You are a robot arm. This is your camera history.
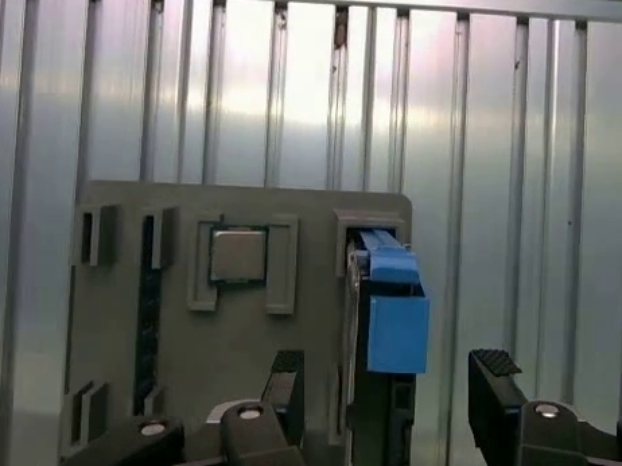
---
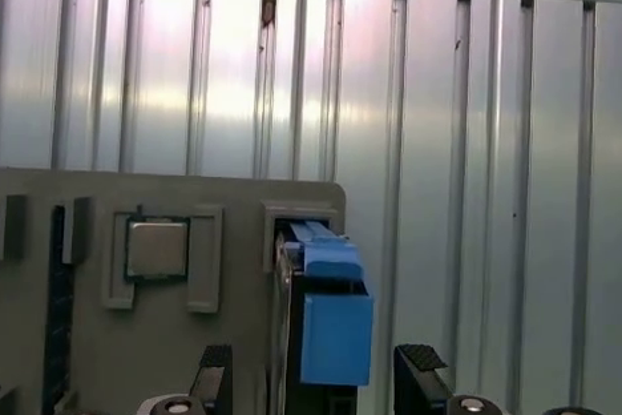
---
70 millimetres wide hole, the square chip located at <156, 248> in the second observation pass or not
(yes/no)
Yes
